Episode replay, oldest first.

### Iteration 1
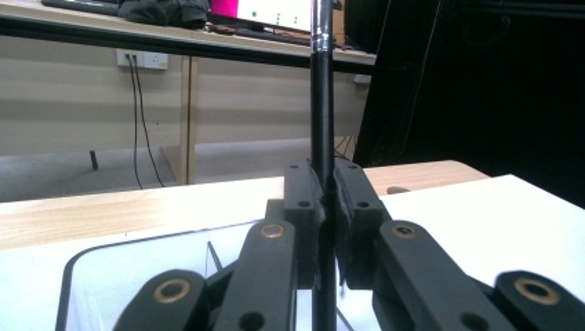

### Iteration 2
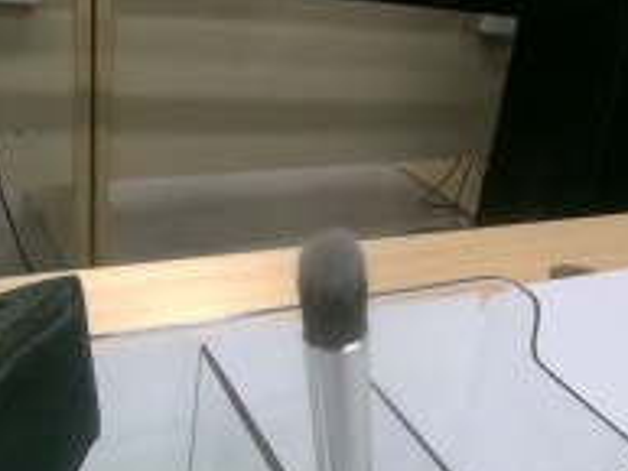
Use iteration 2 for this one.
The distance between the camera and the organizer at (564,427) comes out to 169 millimeters.
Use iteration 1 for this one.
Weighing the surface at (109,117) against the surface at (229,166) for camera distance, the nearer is the surface at (109,117).
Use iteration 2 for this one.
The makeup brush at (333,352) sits 79 millimeters from the camera.
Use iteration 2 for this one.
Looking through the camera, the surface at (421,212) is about 2102 millimeters away.
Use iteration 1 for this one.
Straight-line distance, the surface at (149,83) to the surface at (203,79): 229 millimeters.
